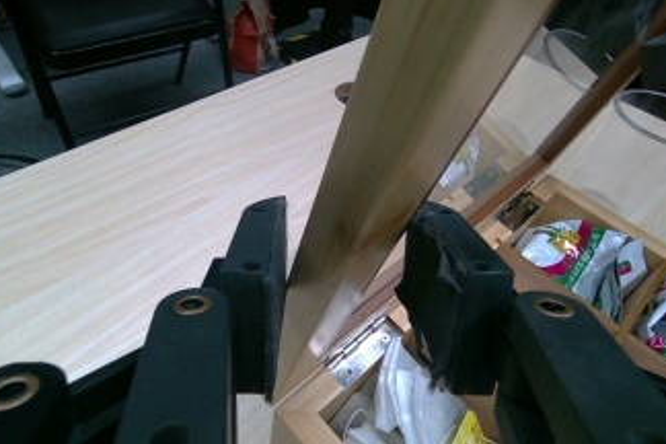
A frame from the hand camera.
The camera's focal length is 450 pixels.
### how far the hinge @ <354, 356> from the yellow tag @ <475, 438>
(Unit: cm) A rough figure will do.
6

